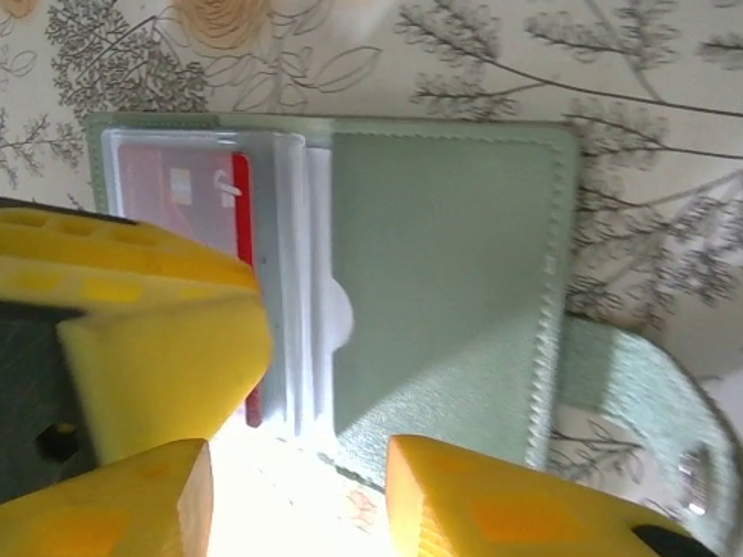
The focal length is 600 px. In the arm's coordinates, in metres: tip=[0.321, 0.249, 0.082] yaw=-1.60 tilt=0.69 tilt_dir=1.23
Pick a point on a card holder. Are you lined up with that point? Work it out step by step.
Card holder: at (449, 270)
Spot straight below the gripper: (459, 338)
Offset right in the picture ≈ -0.003 m
Offset up in the picture ≈ 0.016 m
Picture right, in the arm's axes = (cos(yaw), sin(yaw)) = (cos(-1.60), sin(-1.60)) = (-0.029, -1.000)
Picture up, in the arm's axes = (-sin(yaw), cos(yaw)) = (1.000, -0.029)
Move = offset right × picture right + offset up × picture up = -0.003 × (-0.029, -1.000) + 0.016 × (1.000, -0.029) = (0.016, 0.003) m
New position = tip + move = (0.321, 0.249) + (0.016, 0.003) = (0.337, 0.252) m
Length of the move = √(0.016² + 0.003²) = 0.016 m
Lined up (within 0.02 m)? 0.016 < 0.02, so yes
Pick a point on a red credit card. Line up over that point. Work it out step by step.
Red credit card: at (241, 197)
Spot straight below the gripper: (459, 338)
Offset right in the picture ≈ -0.061 m
Offset up in the picture ≈ 0.028 m
Picture right, in the arm's axes = (cos(yaw), sin(yaw)) = (cos(-1.60), sin(-1.60)) = (-0.029, -1.000)
Picture up, in the arm's axes = (-sin(yaw), cos(yaw)) = (1.000, -0.029)
Move = offset right × picture right + offset up × picture up = -0.061 × (-0.029, -1.000) + 0.028 × (1.000, -0.029) = (0.030, 0.060) m
New position = tip + move = (0.321, 0.249) + (0.030, 0.060) = (0.351, 0.309) m
Length of the move = √(0.030² + 0.060²) = 0.067 m
Lined up before moving (within 0.02 m)? 0.067 ≥ 0.02, so no
